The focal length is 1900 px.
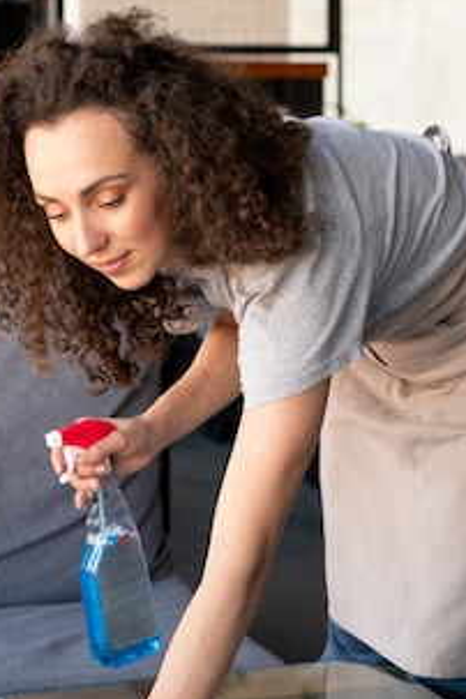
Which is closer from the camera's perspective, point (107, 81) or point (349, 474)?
point (107, 81)

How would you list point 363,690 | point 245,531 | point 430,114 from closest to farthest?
point 245,531
point 363,690
point 430,114

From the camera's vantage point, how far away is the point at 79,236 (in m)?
1.62

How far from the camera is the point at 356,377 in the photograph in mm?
2138

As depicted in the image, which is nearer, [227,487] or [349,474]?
[227,487]

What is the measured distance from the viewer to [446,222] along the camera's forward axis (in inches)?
74.3

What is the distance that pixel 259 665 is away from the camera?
244cm

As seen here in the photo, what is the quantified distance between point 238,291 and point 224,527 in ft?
0.72

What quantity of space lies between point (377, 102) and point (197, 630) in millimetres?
11780

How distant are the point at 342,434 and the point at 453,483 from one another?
0.18 m

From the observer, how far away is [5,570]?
2754mm

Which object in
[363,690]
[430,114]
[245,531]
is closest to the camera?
[245,531]

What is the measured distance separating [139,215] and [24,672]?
0.99 m

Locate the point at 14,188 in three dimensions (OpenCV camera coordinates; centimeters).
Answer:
(-21, -15, 179)

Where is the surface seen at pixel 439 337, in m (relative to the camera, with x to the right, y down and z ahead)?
(0.22, -0.01, 2.01)

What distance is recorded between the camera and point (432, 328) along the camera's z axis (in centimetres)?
201

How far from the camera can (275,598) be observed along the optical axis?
4122 mm

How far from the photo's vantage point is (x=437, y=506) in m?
2.05

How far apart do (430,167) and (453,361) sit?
0.80 feet

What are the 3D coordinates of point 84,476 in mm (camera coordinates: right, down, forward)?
(-146, 124, 1869)

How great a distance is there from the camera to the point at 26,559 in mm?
2762

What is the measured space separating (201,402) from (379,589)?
0.30 metres
